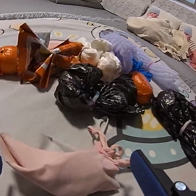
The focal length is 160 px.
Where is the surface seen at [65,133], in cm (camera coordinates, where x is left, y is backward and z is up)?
(3.4, -16.8, -3.9)

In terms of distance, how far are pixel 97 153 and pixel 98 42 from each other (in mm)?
209

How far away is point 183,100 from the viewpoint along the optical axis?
0.729 ft

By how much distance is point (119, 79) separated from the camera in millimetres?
230

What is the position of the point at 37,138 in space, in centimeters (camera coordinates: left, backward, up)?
(6.1, -15.1, -4.1)

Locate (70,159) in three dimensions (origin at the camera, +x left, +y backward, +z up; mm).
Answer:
(19, -108, -44)

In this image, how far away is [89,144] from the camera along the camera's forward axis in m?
0.17

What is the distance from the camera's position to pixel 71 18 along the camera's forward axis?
1245 mm

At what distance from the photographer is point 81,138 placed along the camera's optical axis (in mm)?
169

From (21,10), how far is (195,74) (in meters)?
1.44

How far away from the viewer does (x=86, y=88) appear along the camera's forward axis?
18.8 centimetres

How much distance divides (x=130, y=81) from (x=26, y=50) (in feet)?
0.52

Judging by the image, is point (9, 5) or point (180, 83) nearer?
point (180, 83)

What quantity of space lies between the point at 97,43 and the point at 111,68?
6.0 cm

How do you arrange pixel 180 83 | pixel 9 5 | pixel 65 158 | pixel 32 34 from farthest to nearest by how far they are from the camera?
pixel 9 5, pixel 180 83, pixel 32 34, pixel 65 158

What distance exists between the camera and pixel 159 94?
0.24m

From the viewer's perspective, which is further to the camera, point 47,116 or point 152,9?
point 152,9

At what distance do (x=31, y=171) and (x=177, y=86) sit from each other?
1.077ft

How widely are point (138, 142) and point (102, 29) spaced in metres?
0.45

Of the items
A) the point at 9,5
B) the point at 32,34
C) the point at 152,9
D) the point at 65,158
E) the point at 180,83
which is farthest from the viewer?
the point at 152,9

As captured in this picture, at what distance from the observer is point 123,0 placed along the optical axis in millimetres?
1761

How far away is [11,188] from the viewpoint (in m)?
0.10

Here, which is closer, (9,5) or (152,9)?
(9,5)
